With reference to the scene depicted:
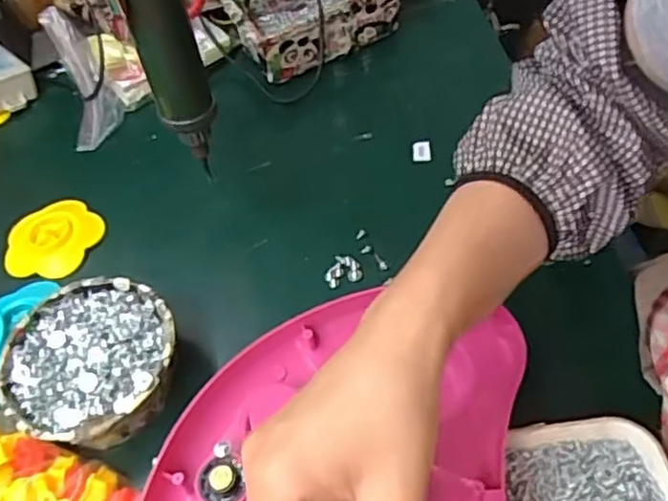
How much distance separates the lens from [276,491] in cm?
27.3

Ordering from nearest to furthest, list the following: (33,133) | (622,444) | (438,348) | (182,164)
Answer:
(438,348) < (622,444) < (182,164) < (33,133)

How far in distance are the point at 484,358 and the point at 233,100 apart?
376 mm

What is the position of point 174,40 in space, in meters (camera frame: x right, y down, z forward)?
(-0.103, -0.135, 0.440)

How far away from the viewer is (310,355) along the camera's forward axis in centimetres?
42.3

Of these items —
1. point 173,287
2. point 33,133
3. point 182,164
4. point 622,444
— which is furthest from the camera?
point 33,133

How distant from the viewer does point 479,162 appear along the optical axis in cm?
37.0

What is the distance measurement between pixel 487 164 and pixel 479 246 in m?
0.058

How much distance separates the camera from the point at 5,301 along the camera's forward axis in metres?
0.508

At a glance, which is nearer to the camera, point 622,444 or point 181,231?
point 622,444

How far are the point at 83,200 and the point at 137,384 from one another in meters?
0.224

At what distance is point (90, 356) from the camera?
44.7cm

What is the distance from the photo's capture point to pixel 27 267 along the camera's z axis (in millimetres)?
534

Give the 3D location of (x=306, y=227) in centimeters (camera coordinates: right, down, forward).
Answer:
(-2.1, -1.8, 52.8)

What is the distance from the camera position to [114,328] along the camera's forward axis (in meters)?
0.450

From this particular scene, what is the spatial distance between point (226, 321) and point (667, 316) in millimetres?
287

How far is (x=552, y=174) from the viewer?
1.159 ft

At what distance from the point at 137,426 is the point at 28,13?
0.523 m

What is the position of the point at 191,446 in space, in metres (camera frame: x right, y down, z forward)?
(-0.081, 0.112, 0.388)

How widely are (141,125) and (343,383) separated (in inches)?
16.48

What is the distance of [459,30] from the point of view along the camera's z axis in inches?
26.80

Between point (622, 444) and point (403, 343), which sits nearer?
point (403, 343)
